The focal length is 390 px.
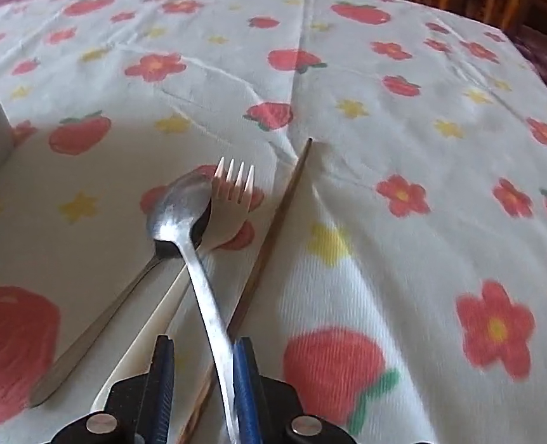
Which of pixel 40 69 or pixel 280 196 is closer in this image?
pixel 280 196

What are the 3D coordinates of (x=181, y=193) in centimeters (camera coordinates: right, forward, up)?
(-4.8, 20.2, 1.6)

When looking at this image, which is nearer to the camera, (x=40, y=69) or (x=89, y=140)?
(x=89, y=140)

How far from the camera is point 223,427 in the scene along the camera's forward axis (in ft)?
0.477

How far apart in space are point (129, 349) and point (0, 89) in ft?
1.085

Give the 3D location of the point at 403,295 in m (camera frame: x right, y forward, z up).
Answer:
(0.068, 0.192, -0.036)

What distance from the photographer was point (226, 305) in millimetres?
182

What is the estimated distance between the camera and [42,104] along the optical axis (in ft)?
0.952

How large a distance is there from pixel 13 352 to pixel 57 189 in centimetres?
11.2

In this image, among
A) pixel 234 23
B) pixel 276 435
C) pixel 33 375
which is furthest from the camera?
pixel 234 23

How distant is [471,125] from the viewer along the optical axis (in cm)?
30.0

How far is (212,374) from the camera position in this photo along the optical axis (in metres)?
0.160

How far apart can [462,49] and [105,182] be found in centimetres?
43.9

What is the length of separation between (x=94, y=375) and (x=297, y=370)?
92mm

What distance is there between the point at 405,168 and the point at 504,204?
0.079 meters

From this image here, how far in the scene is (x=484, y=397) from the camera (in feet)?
0.520

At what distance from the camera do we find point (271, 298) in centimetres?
18.7

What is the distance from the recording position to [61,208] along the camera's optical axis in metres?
0.215

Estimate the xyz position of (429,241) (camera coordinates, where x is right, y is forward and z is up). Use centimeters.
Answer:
(9.2, 21.6, -1.0)

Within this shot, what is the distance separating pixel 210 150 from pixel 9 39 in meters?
0.413

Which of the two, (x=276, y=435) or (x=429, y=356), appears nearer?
(x=276, y=435)

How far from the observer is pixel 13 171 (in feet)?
0.774

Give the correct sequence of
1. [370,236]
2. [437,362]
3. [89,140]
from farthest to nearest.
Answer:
[89,140] → [370,236] → [437,362]
